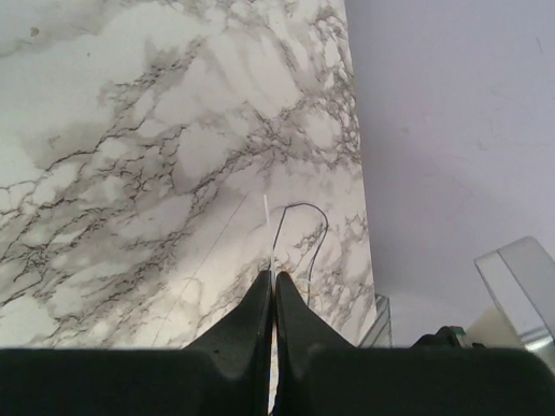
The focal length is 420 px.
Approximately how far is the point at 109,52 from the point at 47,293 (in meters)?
0.159

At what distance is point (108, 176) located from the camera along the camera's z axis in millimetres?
276

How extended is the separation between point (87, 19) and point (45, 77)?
0.052 metres

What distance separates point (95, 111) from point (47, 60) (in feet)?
0.125

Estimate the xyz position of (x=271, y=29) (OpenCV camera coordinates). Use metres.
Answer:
(-0.006, -0.193, 0.462)

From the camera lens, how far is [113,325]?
27.4 centimetres

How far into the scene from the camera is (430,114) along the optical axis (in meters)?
0.705

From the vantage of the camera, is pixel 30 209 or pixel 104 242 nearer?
pixel 30 209

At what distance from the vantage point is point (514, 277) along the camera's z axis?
0.486 feet

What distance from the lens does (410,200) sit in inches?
29.76

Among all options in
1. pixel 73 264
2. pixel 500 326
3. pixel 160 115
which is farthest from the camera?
pixel 160 115

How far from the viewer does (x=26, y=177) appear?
230 mm

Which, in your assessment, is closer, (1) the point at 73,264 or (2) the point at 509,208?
(1) the point at 73,264

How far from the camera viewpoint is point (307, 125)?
53.0 cm

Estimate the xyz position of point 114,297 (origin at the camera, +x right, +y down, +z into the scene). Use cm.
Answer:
(-10.8, 5.9, 27.6)

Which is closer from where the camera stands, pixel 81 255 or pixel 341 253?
pixel 81 255

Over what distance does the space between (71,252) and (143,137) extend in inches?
3.82

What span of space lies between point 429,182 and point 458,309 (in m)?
0.242

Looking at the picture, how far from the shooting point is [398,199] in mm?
766

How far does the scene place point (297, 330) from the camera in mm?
90

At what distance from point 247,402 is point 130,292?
10.32 inches

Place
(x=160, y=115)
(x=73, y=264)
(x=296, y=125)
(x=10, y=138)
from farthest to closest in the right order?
(x=296, y=125)
(x=160, y=115)
(x=73, y=264)
(x=10, y=138)

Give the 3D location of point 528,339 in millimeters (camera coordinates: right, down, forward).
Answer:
(82, 43, 134)
